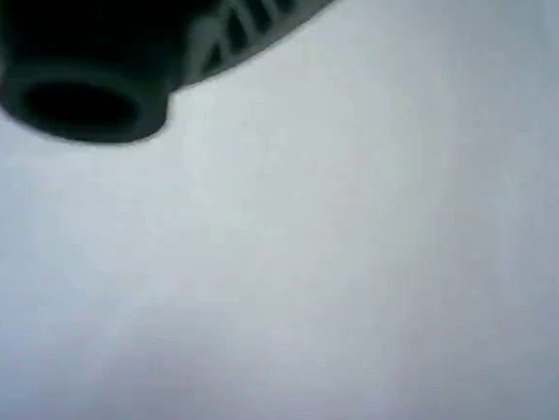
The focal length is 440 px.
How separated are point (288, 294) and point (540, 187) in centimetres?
12.7

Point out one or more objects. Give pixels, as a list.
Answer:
- black sleeve (80, 101)

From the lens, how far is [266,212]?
20.5 cm

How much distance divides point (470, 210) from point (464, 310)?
0.053 m

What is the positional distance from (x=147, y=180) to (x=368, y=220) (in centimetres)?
10.5

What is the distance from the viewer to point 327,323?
0.224 m

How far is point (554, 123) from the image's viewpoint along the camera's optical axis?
0.614ft

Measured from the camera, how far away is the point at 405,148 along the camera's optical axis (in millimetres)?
193

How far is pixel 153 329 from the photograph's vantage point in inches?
9.04

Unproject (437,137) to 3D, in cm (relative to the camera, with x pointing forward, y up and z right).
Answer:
(19.1, 3.2, 6.9)

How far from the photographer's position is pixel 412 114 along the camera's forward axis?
18.8cm

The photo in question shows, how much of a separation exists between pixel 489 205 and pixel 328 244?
75 mm

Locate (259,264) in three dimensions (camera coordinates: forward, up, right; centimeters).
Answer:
(21.5, -2.7, -1.0)

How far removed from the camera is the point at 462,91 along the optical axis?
0.604 ft

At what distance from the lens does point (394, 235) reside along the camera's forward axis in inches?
8.15
